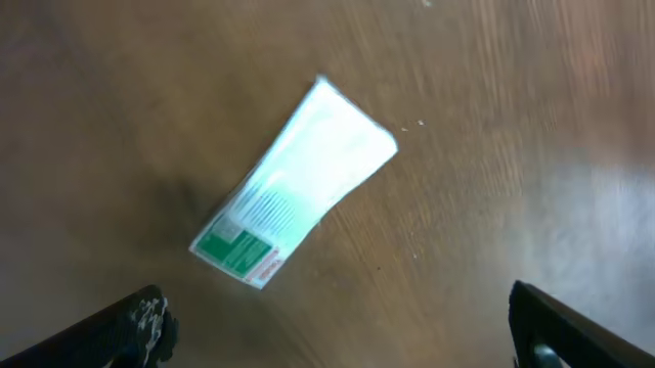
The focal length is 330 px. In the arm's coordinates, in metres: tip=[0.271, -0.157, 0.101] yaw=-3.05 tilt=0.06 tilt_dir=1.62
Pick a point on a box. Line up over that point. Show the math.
Box: at (294, 184)
Spot straight below the gripper: (325, 175)
Error right in the image ≈ -0.016 m
Error up in the image ≈ -0.005 m
Image right, in the arm's axes = (cos(yaw), sin(yaw)) = (cos(-3.05), sin(-3.05)) = (-0.996, -0.091)
Image up, in the arm's axes = (-sin(yaw), cos(yaw)) = (0.091, -0.996)
Move = error right · image right + error up · image up = -0.016 · (-0.996, -0.091) + (-0.005) · (0.091, -0.996) = (0.015, 0.006) m
Target = tip + move = (0.271, -0.157) + (0.015, 0.006) = (0.286, -0.151) m
Distance to move = √(0.015² + 0.006²) = 0.016 m
Lined up before the move (within 0.02 m)? 0.016 < 0.02, so yes
